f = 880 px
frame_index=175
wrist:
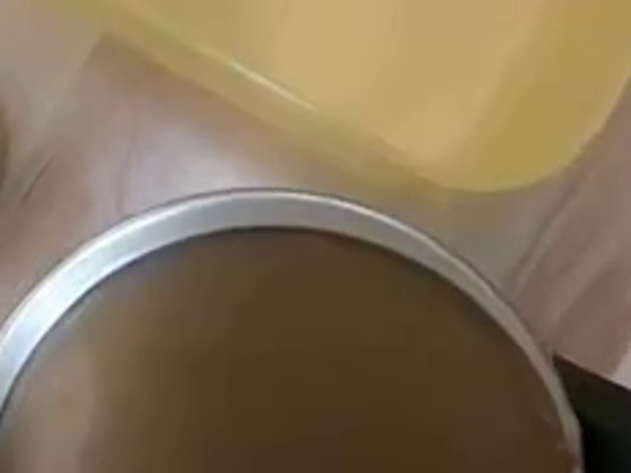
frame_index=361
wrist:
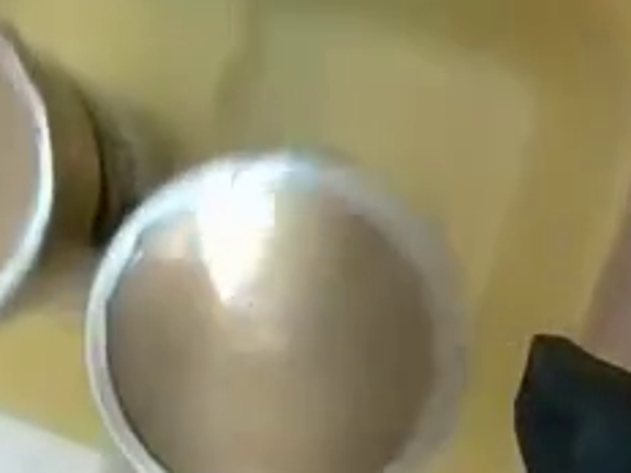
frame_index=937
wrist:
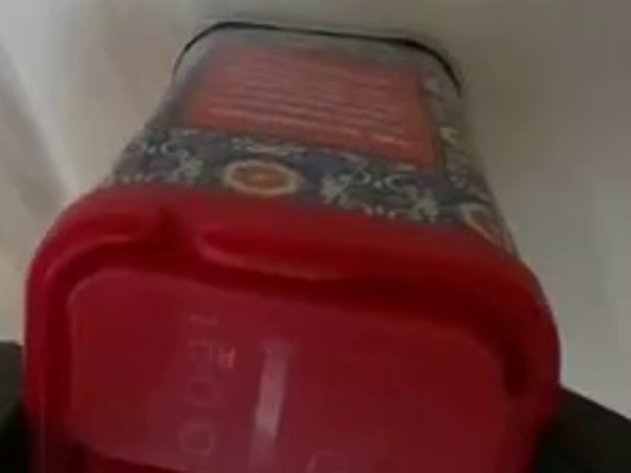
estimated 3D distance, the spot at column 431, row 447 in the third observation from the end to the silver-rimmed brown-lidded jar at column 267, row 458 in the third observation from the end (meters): 0.014
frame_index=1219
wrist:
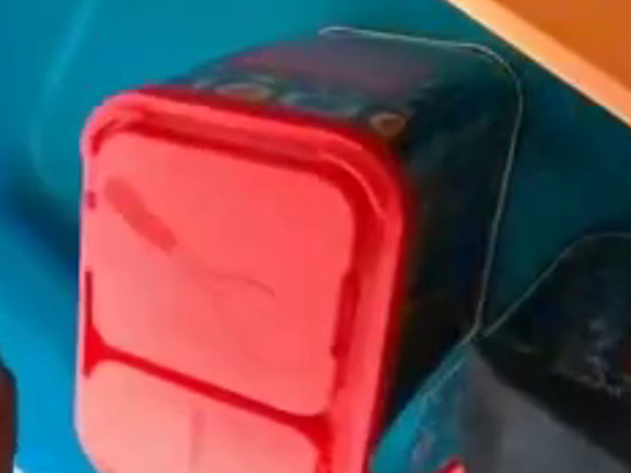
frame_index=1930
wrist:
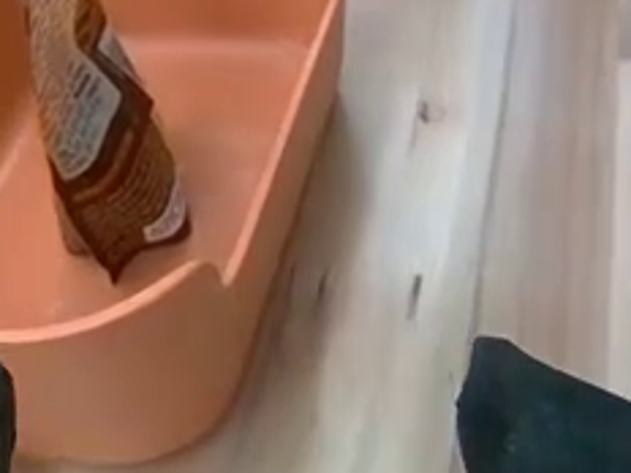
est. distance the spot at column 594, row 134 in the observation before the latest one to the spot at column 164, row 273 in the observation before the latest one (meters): 0.091
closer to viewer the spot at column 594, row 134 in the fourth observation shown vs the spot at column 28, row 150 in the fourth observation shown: spot at column 594, row 134 in the fourth observation shown
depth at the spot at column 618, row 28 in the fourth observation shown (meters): 0.115
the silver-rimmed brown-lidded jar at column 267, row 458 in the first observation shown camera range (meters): 0.078
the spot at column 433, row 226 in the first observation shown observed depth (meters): 0.212
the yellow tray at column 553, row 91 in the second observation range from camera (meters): 0.258
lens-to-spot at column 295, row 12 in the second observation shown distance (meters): 0.258
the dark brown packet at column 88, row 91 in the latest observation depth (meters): 0.245
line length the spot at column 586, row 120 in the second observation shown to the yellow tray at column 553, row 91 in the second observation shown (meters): 0.012
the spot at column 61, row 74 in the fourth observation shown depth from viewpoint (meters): 0.211
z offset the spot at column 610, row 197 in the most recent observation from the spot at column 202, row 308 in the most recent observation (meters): 0.099
